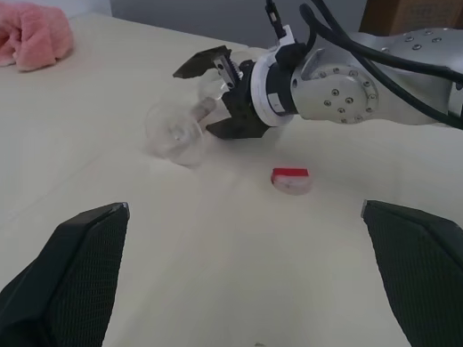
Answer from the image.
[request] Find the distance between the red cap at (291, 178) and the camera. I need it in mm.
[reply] 327 mm.
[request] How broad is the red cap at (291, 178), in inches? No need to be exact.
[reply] 1 in.
